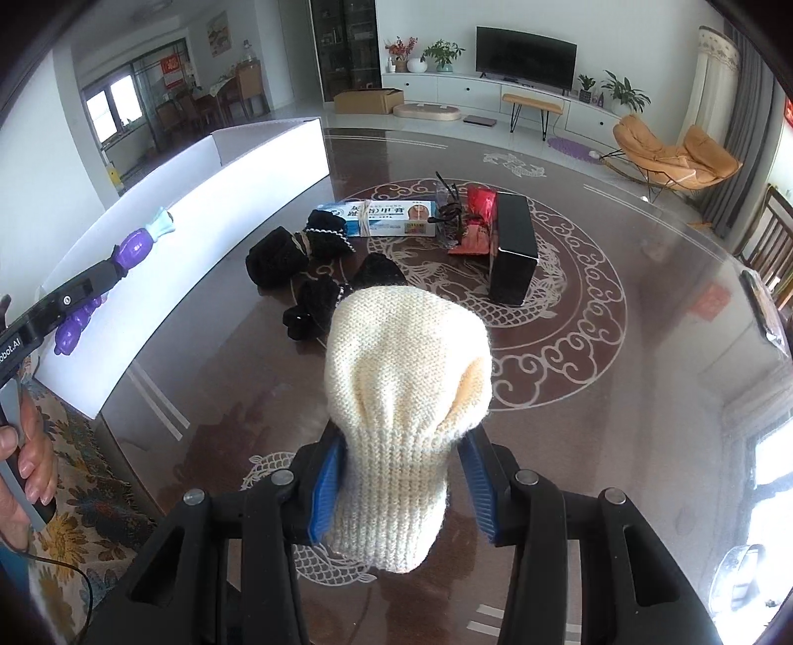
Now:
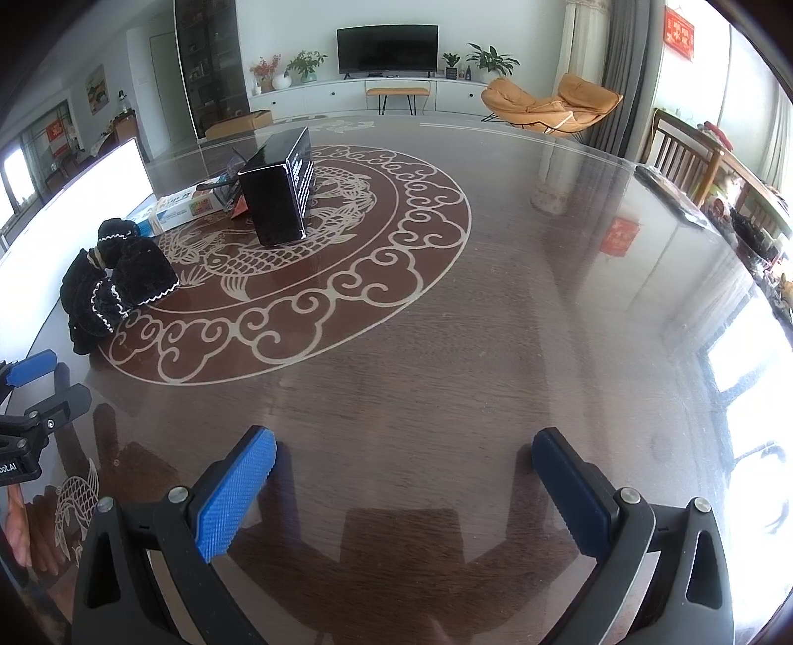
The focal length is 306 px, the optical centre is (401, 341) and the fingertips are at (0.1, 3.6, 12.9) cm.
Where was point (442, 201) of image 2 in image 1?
[610, 297]
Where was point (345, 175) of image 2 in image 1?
[539, 242]
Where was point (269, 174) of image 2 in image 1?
[525, 261]
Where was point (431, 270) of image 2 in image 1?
[602, 361]
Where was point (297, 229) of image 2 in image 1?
[522, 299]
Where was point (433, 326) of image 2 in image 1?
[600, 405]
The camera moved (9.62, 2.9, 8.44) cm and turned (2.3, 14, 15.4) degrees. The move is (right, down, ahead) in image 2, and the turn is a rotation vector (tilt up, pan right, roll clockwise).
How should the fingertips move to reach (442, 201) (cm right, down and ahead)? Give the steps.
Same point in image 1: (610, 297)
Lens distortion: too large to triangulate
Depth: about 22.1 cm
Right of the camera: about 3.2 cm
Down from the camera: about -11.0 cm
From the fingertips = (right, down, depth) - fingertips = (3.2, -11.0, 22.1) - (0.1, 3.6, 12.9) = (3.1, -14.6, 9.2) cm
Would closing now pinch that exact spot? no
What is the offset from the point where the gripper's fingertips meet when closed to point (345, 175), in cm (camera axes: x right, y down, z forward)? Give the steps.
Same point in image 1: (539, 242)
Lens distortion: too large to triangulate
Depth: about 25.4 cm
Right of the camera: about -5.3 cm
Down from the camera: about -15.6 cm
From the fingertips = (right, down, depth) - fingertips = (-5.3, -15.6, 25.4) - (0.1, 3.6, 12.9) = (-5.4, -19.2, 12.5) cm
Would closing now pinch that exact spot? no
